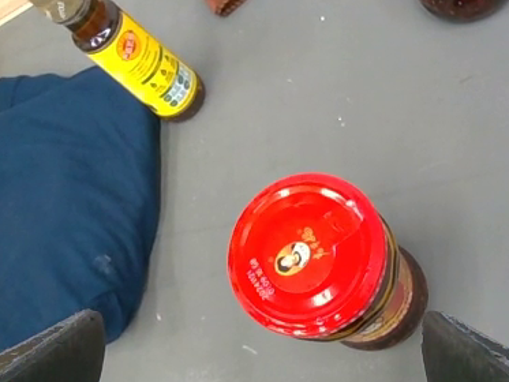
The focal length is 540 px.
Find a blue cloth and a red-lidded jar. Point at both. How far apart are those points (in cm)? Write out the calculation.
Blue cloth: at (64, 191), depth: about 39.7 cm
Red-lidded jar: at (320, 269), depth: about 20.4 cm
Difference in the image plane: about 18.1 cm
Depth difference = 39.7 - 20.4 = 19.3 cm
Total distance = sqrt(difference in the image plane^2 + depth difference^2) = sqrt(18.1^2 + 19.3^2) = 26.5 cm
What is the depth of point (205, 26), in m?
0.43
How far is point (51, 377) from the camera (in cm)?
11.2
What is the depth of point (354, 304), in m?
0.20
